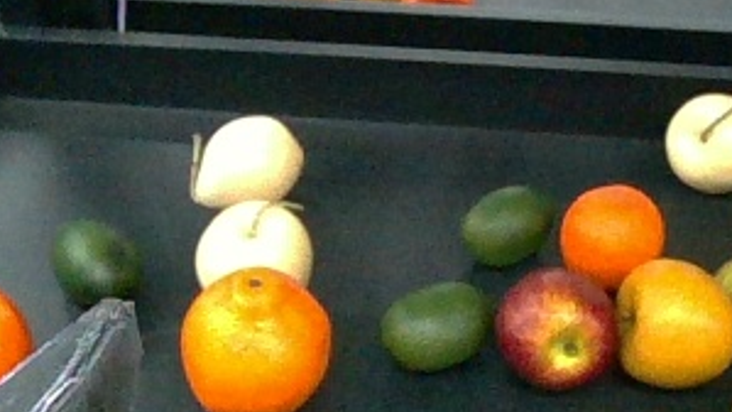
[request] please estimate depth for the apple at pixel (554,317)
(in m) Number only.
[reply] 0.645
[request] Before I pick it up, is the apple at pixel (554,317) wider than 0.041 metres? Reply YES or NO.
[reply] YES
